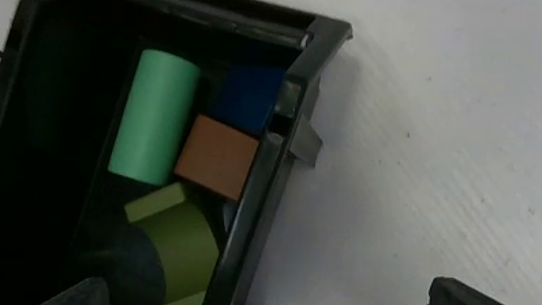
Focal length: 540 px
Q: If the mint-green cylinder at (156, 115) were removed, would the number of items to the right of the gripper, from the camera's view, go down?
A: No.
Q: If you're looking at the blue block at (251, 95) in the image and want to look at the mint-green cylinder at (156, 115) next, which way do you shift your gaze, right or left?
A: Left.
